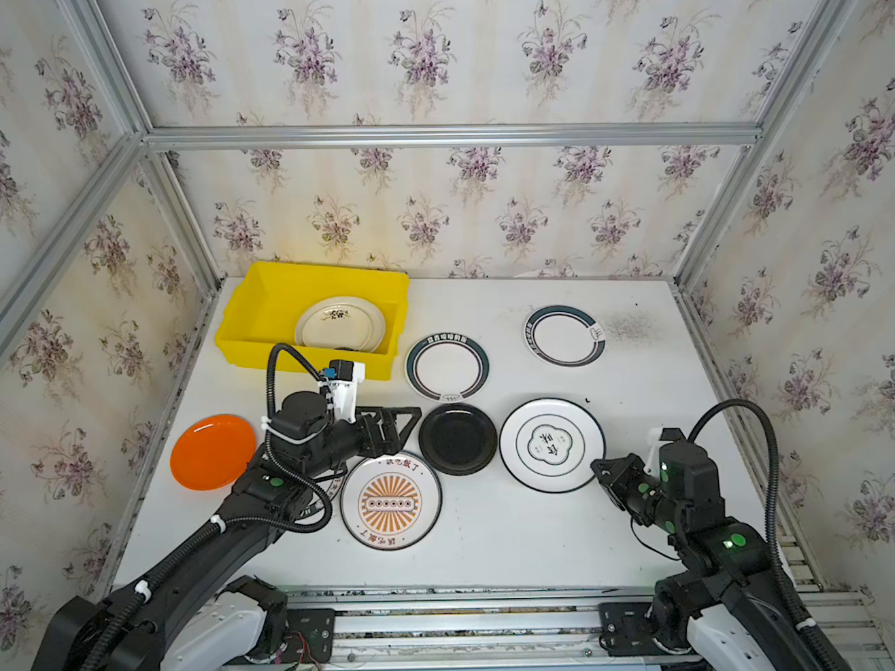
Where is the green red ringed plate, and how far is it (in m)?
(443, 366), 1.069 m
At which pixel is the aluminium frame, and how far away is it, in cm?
(138, 138), 92.5 cm
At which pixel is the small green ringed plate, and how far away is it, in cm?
(568, 336), 114.2 cm
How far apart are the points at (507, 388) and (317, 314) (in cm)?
45.7
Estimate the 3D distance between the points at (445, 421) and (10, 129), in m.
0.81
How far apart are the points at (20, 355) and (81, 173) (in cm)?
32.2
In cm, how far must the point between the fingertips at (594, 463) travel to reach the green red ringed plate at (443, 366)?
37.5
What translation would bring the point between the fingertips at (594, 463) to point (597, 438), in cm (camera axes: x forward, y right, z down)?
2.3, 1.3, -3.7
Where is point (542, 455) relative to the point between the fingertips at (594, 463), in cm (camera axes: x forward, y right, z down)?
3.0, -7.9, -0.6
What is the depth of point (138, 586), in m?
0.43
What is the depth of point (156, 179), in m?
1.01
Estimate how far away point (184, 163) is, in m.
1.09
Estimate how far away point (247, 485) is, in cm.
59.7
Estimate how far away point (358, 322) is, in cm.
112.3
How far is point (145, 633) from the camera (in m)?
0.41
